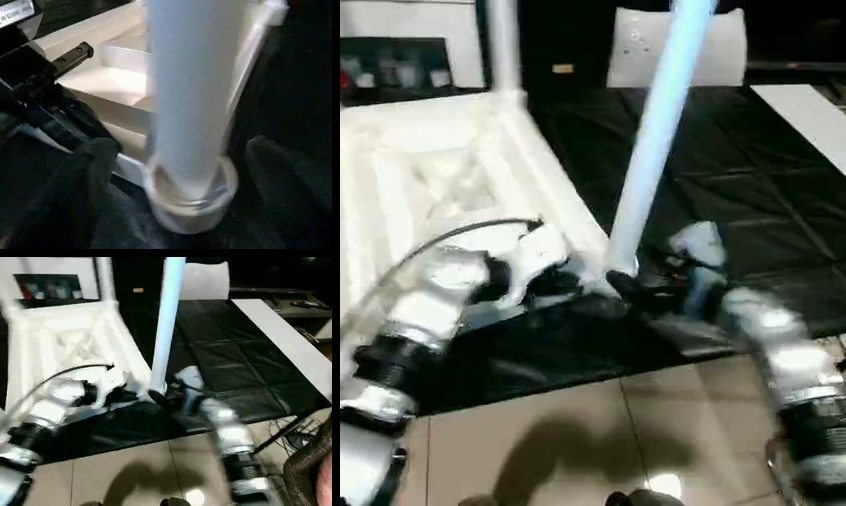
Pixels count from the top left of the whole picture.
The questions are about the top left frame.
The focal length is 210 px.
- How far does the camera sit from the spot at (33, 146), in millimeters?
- 230 mm
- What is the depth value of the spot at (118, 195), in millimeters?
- 181 mm
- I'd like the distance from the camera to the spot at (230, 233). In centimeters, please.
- 15.6 cm
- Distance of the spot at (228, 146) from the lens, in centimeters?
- 22.4 cm
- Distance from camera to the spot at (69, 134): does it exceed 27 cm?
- no
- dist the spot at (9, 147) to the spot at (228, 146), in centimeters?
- 24.5 cm
